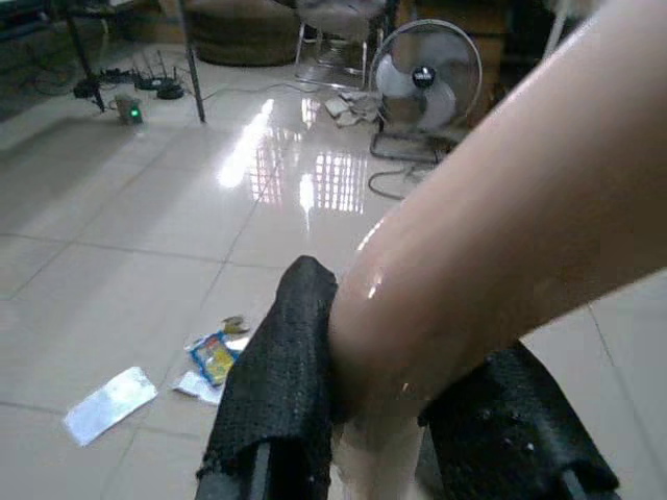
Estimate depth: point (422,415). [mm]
70 millimeters

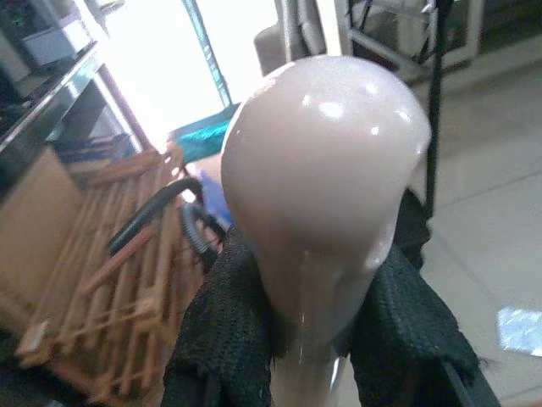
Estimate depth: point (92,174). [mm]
1046 millimeters

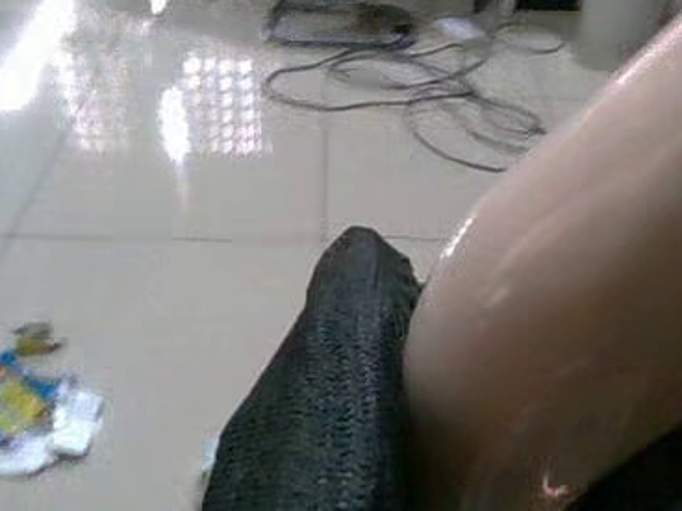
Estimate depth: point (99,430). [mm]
1002 millimeters

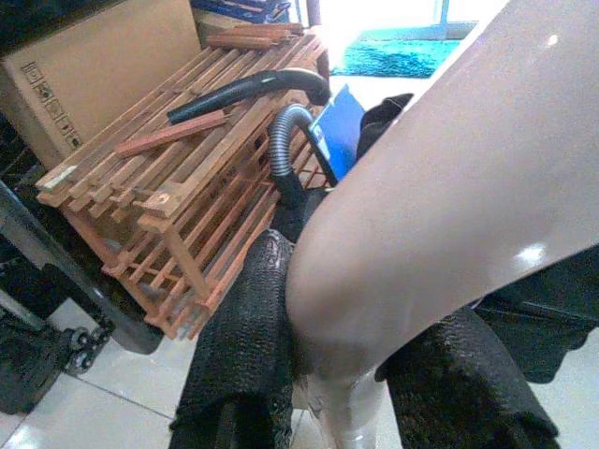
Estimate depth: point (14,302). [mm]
791 millimeters

